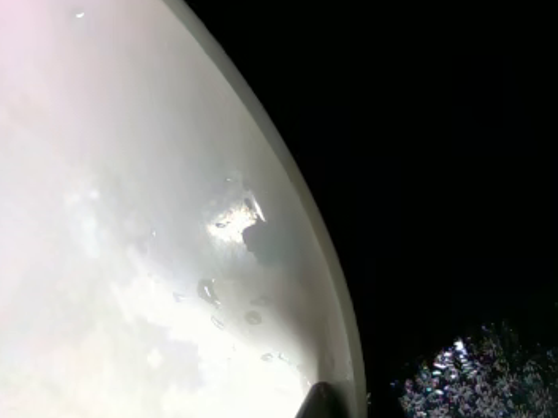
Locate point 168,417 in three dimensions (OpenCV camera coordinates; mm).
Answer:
(-23, 45, 112)

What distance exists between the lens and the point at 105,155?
95 mm

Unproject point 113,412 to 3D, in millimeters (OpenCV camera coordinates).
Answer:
(-36, 45, 115)

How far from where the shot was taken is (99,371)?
4.40 inches

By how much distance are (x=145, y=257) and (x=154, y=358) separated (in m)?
0.023

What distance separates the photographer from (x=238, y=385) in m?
0.105

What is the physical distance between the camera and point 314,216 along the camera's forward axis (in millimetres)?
89

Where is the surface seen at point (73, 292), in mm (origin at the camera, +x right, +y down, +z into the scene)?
(-40, 17, 106)

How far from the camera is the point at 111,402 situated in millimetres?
114

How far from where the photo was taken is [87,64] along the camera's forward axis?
0.295ft

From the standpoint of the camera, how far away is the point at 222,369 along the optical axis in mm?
105

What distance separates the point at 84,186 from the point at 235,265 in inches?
1.20

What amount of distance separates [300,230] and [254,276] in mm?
13

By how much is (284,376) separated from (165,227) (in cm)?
3.7

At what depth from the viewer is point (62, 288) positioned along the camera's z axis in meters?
0.107

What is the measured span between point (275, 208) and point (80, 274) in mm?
42

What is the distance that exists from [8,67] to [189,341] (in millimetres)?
58

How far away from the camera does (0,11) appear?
9.1 cm
